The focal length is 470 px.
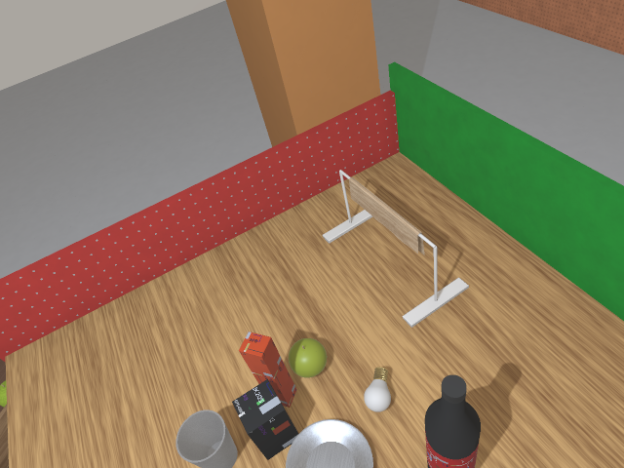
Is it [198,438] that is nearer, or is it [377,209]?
[198,438]

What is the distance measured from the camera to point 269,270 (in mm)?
1172

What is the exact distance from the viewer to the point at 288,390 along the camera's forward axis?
2.935ft

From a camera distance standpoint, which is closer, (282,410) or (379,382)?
(282,410)

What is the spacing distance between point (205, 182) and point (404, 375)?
2.108ft

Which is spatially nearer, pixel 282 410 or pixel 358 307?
pixel 282 410

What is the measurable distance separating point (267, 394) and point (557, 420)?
1.646 feet

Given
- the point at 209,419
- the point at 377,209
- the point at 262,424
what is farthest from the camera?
the point at 377,209

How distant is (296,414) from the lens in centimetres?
90.2

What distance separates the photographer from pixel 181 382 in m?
1.001

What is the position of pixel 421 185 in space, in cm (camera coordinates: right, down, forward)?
(30.0, -13.2, 127.5)

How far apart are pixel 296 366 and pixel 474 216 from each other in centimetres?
58.4

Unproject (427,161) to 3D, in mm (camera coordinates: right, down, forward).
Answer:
(316, -199, 1274)

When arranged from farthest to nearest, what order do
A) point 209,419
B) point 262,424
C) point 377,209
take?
point 377,209, point 209,419, point 262,424

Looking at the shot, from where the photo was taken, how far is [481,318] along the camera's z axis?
0.965 m

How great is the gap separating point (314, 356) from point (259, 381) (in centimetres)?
11.6

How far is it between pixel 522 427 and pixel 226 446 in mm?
513

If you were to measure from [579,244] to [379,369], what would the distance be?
1.507 ft

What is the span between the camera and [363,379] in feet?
3.033

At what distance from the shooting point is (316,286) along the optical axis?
110.8 cm

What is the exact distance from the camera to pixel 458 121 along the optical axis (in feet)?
3.489

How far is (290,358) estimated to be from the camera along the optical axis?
3.034 ft

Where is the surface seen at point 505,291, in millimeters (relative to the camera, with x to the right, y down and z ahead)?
(415, 122, 998)
